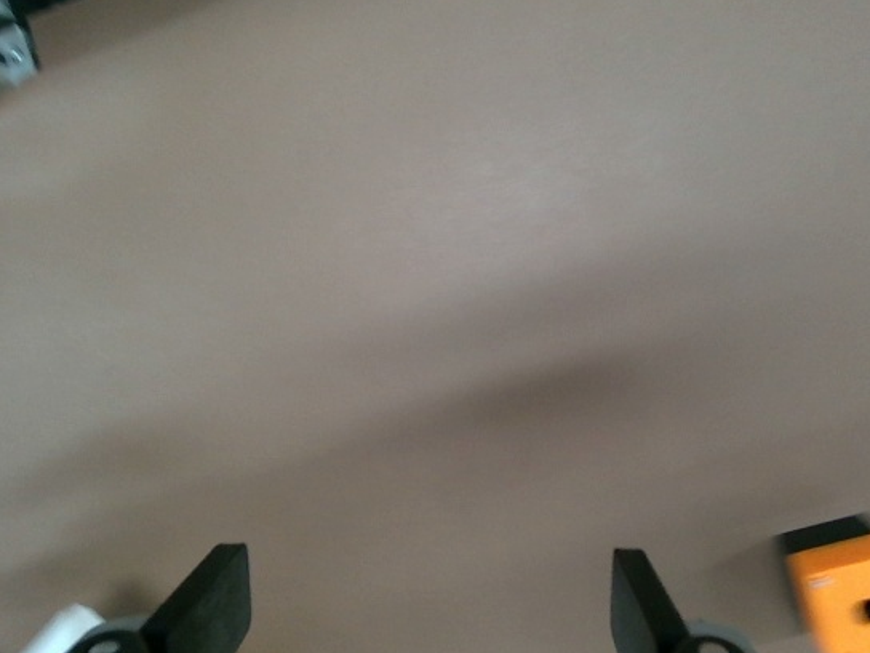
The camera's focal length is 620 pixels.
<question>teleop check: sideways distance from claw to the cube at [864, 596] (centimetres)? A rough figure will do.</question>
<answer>Roughly 29 cm to the right for the cube at [864, 596].</answer>
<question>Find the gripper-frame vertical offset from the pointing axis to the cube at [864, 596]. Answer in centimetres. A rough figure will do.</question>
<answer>For the arm to point straight at the cube at [864, 596], its up/down shift in gripper coordinates is 16 cm down.</answer>
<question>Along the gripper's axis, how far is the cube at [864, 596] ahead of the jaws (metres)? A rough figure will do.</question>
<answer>Estimated 0.26 m.</answer>
